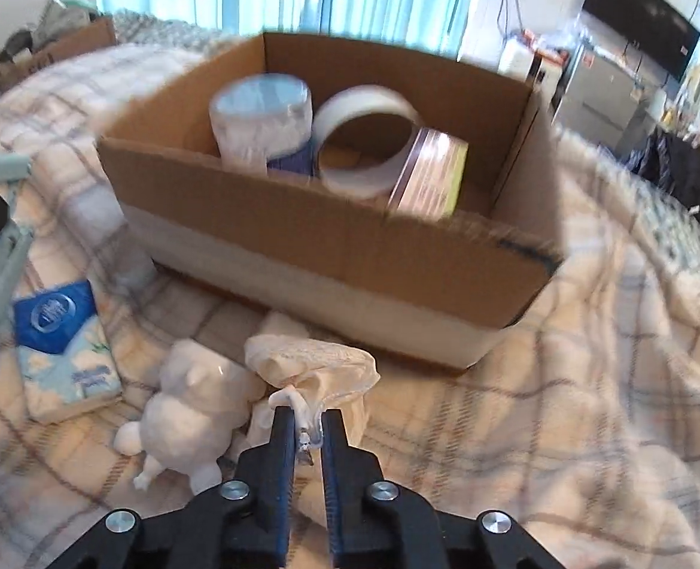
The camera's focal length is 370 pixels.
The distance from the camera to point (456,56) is 225 mm.
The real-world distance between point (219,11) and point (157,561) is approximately 1649 mm.
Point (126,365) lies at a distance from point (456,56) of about 297 mm.
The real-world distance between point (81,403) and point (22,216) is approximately 154 mm.
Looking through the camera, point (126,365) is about 171 mm away.
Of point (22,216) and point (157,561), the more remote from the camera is point (22,216).
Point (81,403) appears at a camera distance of 135 mm.
